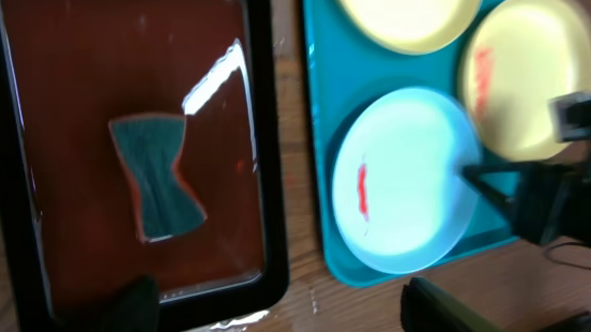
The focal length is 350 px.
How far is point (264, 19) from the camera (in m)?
0.281
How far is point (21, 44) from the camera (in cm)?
23.4
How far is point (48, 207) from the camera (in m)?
0.249
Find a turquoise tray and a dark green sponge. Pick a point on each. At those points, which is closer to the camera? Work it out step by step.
Turquoise tray: at (360, 71), depth ≈ 33.6 cm
Dark green sponge: at (148, 135), depth ≈ 24.6 cm
Compare the depths: 24.6 < 33.6
Closer to the camera: dark green sponge
